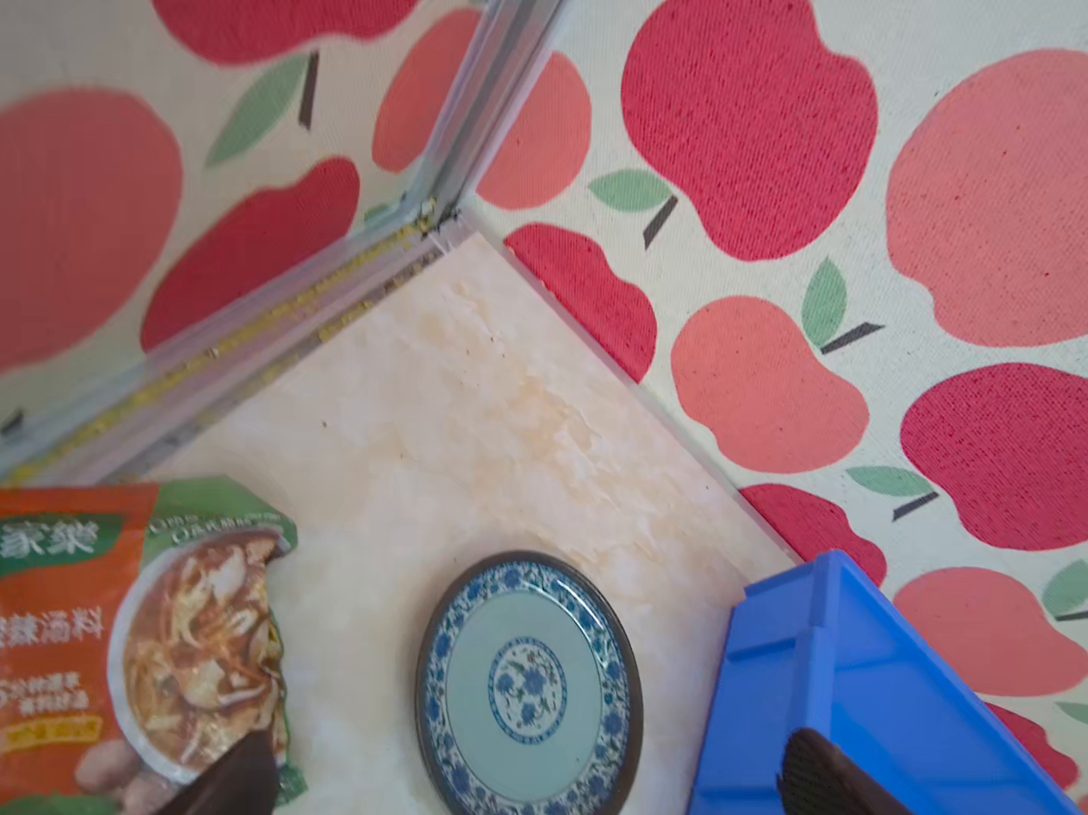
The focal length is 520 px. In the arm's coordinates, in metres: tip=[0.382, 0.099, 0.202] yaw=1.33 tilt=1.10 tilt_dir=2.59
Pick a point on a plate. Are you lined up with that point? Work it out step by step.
Plate: at (530, 687)
Spot straight below the gripper: (311, 781)
Offset right in the image ≈ 0.115 m
Offset up in the image ≈ 0.046 m
Image right, in the arm's axes = (cos(yaw), sin(yaw)) = (cos(1.33), sin(1.33)) = (0.238, 0.971)
Image up, in the arm's axes = (-sin(yaw), cos(yaw)) = (-0.971, 0.238)
Move = offset right · image right + offset up · image up = 0.115 · (0.238, 0.971) + 0.046 · (-0.971, 0.238) = (-0.017, 0.123) m
Target = tip + move = (0.382, 0.099) + (-0.017, 0.123) = (0.365, 0.222) m
Distance to move = √((-0.017)² + 0.123²) = 0.124 m
Lined up (within 0.02 m)? 0.124 ≥ 0.02, so no
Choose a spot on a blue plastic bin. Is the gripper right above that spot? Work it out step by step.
Blue plastic bin: at (830, 664)
Spot straight below the gripper: (311, 781)
Offset right in the image ≈ 0.270 m
Offset up in the image ≈ 0.056 m
Image right, in the arm's axes = (cos(yaw), sin(yaw)) = (cos(1.33), sin(1.33)) = (0.238, 0.971)
Image up, in the arm's axes = (-sin(yaw), cos(yaw)) = (-0.971, 0.238)
Move = offset right · image right + offset up · image up = 0.270 · (0.238, 0.971) + 0.056 · (-0.971, 0.238) = (0.010, 0.275) m
Target = tip + move = (0.382, 0.099) + (0.010, 0.275) = (0.392, 0.374) m
Distance to move = √(0.010² + 0.275²) = 0.275 m
Lined up (within 0.02 m)? 0.275 ≥ 0.02, so no
